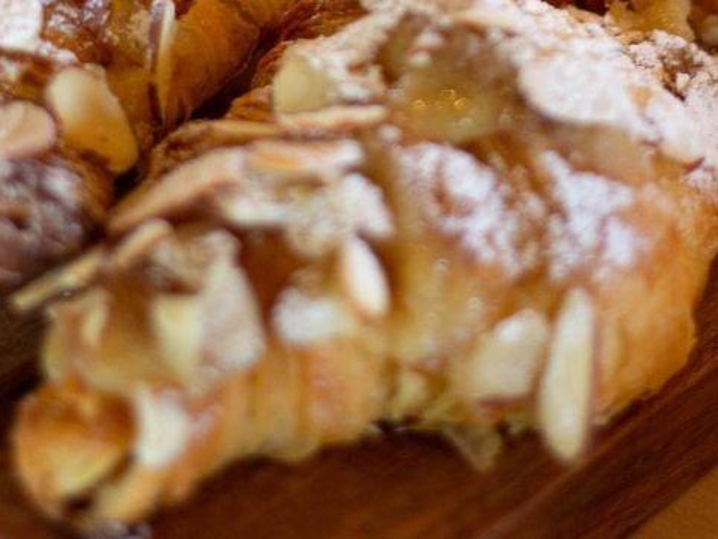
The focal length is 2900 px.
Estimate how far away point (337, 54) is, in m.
0.374
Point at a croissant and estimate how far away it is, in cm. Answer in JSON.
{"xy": [14, 27], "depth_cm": 37.7}
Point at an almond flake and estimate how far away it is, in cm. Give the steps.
Location: (569, 378)
Edges: (561, 460), (578, 288)
Apparent size = sqrt((578 - 561)^2 + (460 - 288)^2) = 173 px
Real size ≈ 2.1 cm
Depth = focal length * real size / apparent size = 2900 * 2.1 / 173 = 35.2 cm
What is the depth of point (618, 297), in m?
0.356
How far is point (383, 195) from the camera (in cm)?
35.3
